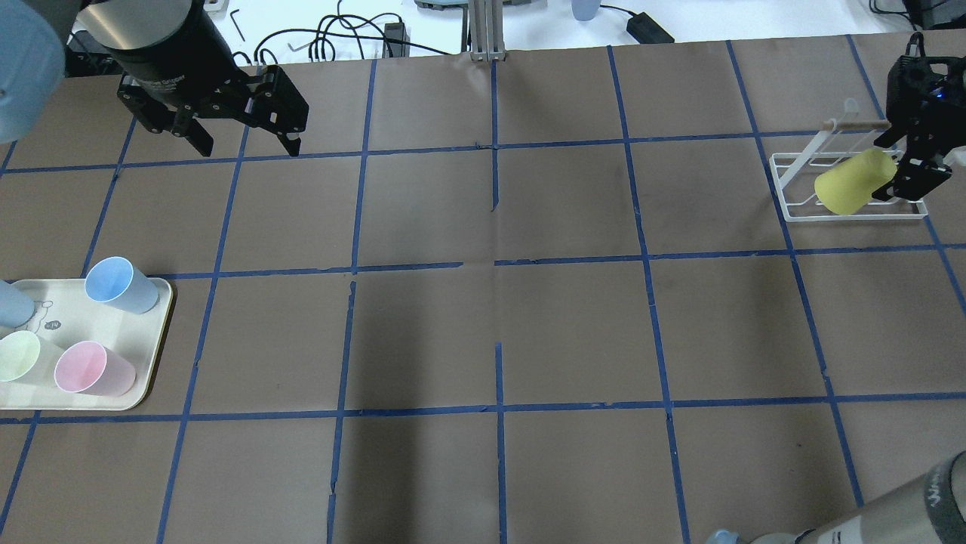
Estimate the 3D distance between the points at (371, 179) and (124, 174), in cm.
47.5
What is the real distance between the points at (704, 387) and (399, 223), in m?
0.560
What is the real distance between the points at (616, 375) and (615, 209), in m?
0.288
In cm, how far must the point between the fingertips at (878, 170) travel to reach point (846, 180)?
4.0
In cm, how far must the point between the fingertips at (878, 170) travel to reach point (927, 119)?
13.0
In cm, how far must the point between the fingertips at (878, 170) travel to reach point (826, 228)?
14.6
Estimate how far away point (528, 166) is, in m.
0.954
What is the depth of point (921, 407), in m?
0.753
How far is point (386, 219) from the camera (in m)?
0.936
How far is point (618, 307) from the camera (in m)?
0.839
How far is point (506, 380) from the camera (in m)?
0.802
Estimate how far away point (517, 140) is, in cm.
98.6
